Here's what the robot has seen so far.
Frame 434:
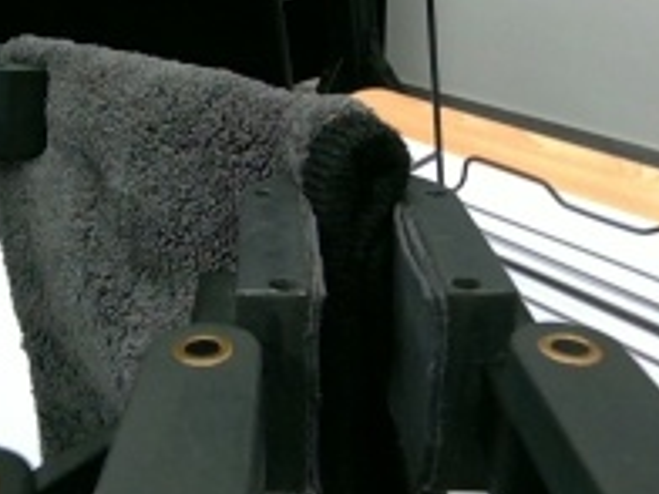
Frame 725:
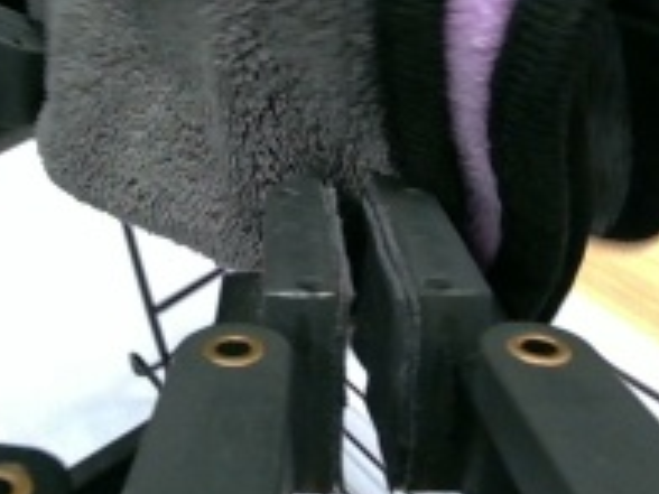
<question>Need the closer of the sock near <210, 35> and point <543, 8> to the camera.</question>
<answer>point <543, 8></answer>
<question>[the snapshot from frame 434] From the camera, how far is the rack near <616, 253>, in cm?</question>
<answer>45.5</answer>
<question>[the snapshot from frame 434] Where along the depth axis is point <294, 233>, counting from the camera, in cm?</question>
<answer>8.8</answer>
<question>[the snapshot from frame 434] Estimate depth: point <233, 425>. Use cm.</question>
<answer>6.0</answer>
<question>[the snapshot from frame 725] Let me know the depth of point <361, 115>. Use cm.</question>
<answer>12.6</answer>
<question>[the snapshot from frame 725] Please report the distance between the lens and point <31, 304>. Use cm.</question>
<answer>40.9</answer>
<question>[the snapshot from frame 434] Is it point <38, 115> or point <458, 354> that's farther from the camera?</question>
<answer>point <38, 115></answer>
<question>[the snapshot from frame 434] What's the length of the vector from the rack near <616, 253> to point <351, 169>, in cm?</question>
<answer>39.6</answer>
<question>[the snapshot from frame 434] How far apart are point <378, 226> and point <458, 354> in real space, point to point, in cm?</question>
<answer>2.4</answer>
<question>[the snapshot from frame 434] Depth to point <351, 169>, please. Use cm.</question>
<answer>9.7</answer>
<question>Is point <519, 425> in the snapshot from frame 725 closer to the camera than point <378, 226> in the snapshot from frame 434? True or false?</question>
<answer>True.</answer>
